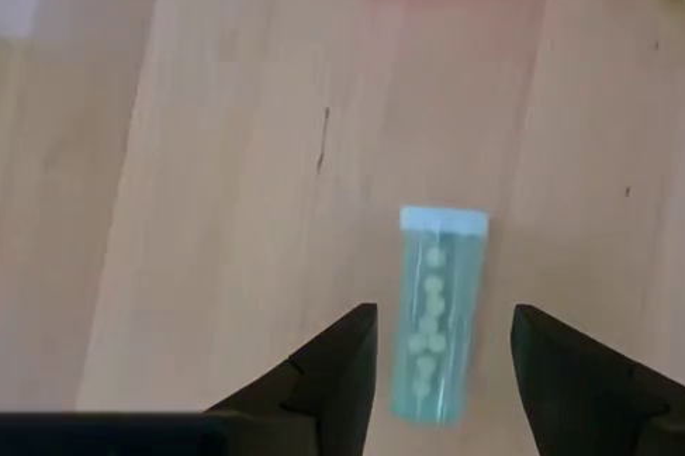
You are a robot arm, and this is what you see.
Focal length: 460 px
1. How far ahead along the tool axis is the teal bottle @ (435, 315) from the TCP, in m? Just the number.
0.038
